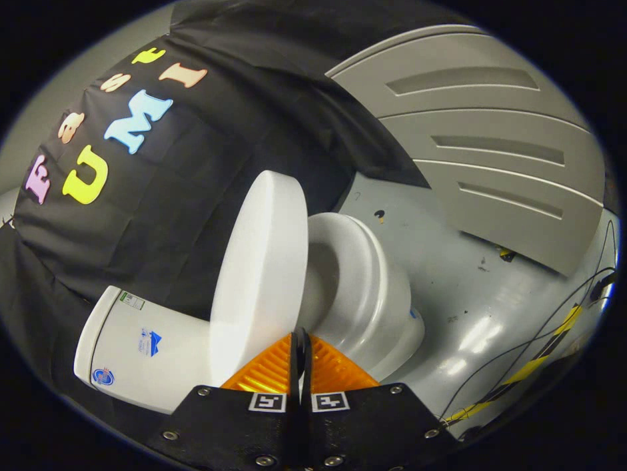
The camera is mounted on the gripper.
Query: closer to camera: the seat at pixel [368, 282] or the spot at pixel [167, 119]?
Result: the seat at pixel [368, 282]
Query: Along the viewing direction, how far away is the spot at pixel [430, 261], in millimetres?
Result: 578 millimetres
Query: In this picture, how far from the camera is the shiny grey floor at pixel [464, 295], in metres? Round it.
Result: 0.45 metres
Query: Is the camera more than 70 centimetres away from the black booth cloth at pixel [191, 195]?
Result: yes
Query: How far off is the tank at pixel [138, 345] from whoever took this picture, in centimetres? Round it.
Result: 27 centimetres
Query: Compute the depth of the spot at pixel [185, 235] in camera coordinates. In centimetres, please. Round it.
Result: 93 centimetres
